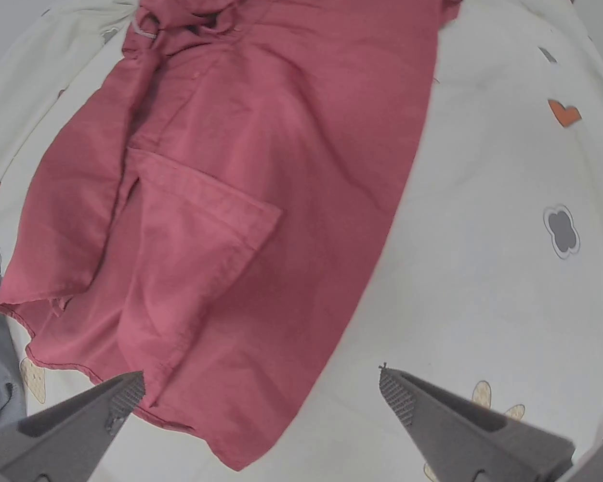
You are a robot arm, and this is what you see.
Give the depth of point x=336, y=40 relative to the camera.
21.9 cm
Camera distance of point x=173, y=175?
17.8 cm
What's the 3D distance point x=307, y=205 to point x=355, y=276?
5.6 cm
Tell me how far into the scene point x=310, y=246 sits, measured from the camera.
15.9 cm
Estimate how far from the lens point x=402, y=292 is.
15.9 cm
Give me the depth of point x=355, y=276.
16.0 cm
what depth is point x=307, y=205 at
16.8 cm
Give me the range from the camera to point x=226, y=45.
23.1 cm
